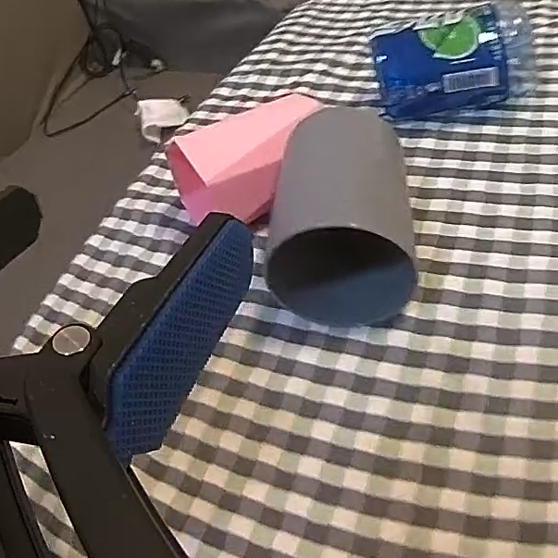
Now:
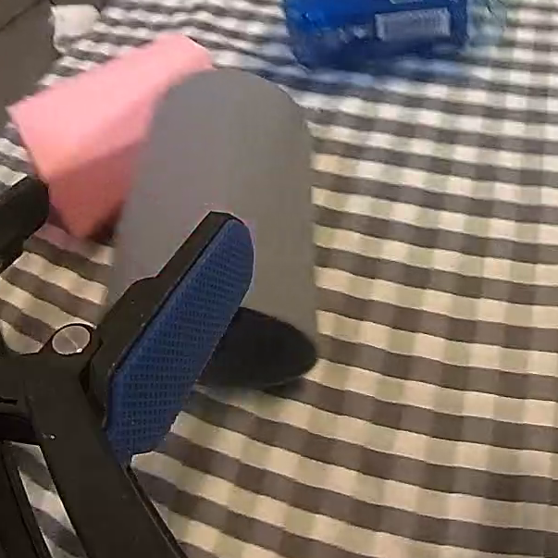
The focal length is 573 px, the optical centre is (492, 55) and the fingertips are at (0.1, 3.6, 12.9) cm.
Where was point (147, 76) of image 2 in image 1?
[280, 117]
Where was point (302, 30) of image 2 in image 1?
[389, 88]
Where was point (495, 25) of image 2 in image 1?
[532, 82]
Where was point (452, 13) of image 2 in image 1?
[499, 71]
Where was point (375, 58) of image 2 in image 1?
[442, 111]
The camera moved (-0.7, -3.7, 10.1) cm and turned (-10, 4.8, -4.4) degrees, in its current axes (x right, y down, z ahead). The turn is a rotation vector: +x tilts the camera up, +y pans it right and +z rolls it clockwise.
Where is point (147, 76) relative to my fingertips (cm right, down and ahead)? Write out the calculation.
Same point in image 1: (280, 117)
Lens distortion: too large to triangulate
Estimated depth ≈ 21.1 cm
Right of the camera ≈ -14.6 cm
Down from the camera ≈ 0.9 cm
Offset = (right, down, depth) - fingertips = (-14.6, 0.9, 21.1) - (0.1, 3.6, 12.9) = (-14.7, -2.7, 8.2) cm
Between the fingers? no
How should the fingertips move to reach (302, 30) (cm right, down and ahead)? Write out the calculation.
Same point in image 1: (389, 88)
Lens distortion: small
Corrected for the turn = (389, 88) rotated by (10, -4.8, 4.4) degrees = (339, -23)
Disparity in y = -23 - 30 = -53 px
Pixels from centre = -23 - 55 = -78 px
Depth = (focal length · move down - pixels from centre · move ahead) / disparity = (573 · (-3.7) - (-78) · 10.1) / (-53) = (-2120.1 - (-787.8)) / (-53) = -1332.3 / (-53) = 25.1 cm
Right of the camera ≈ -8.7 cm
Down from the camera ≈ -1.1 cm
Offset = (right, down, depth) - fingertips = (-8.7, -1.1, 25.1) - (0.1, 3.6, 12.9) = (-8.8, -4.7, 12.2) cm
Between the fingers? no
